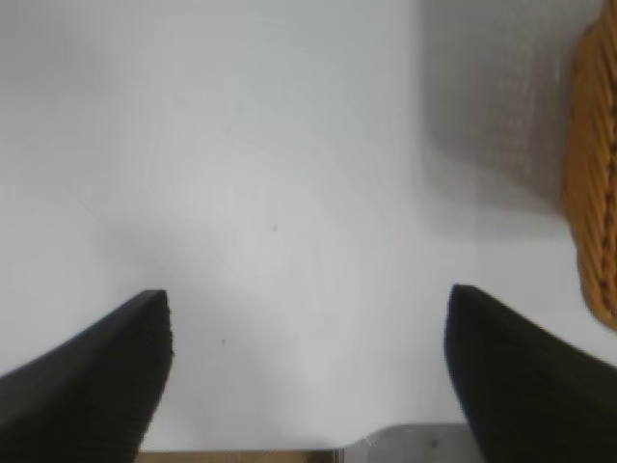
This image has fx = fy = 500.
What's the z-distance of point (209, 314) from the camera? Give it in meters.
0.341 meters

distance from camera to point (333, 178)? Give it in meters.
0.320 meters

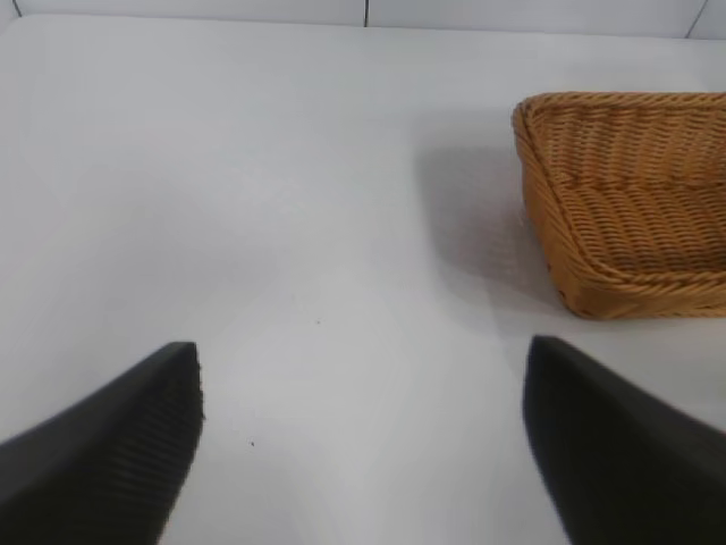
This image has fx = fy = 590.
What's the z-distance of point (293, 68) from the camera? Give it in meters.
0.632 meters

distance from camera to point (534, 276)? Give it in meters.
0.472 meters

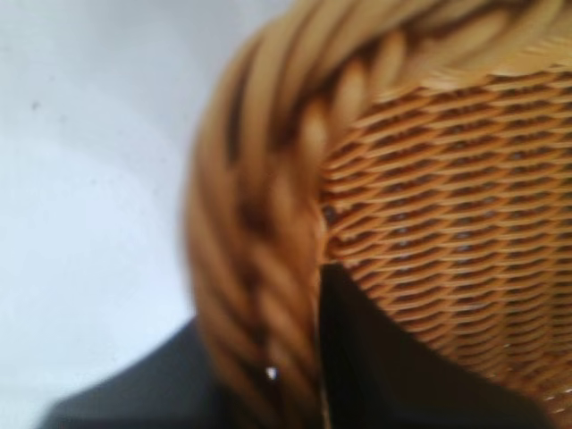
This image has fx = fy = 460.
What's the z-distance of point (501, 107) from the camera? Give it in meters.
0.150 meters

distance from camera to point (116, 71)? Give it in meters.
0.139 meters

